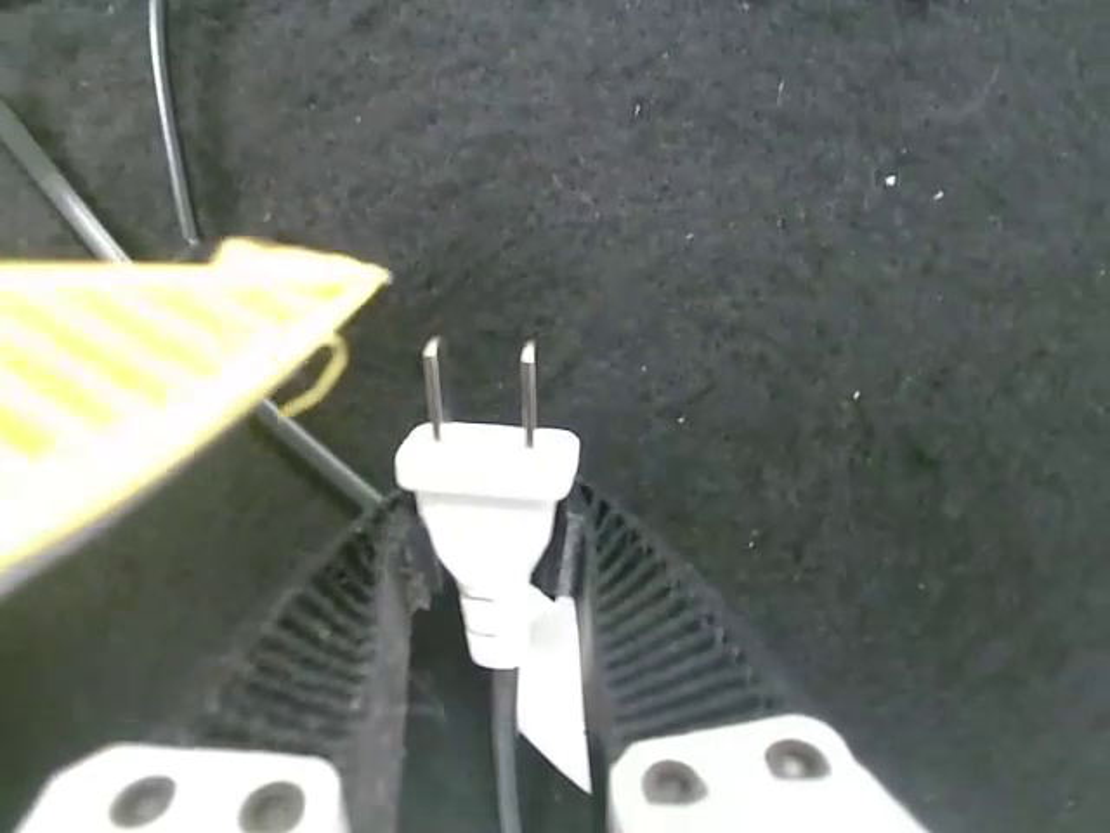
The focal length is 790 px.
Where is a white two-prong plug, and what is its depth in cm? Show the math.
Pixel: (491, 485)
Endpoints: (396, 474), (553, 517)
Size in the image = sqrt((553 - 396)^2 + (517 - 474)^2) = 163 px
Physical size ≈ 2.4 cm
Depth = focal length * physical size / size in the image = 790 * 2.4 / 163 = 11.6 cm
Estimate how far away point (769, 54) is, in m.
0.16
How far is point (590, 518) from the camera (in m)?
0.12
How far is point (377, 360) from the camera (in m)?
0.15
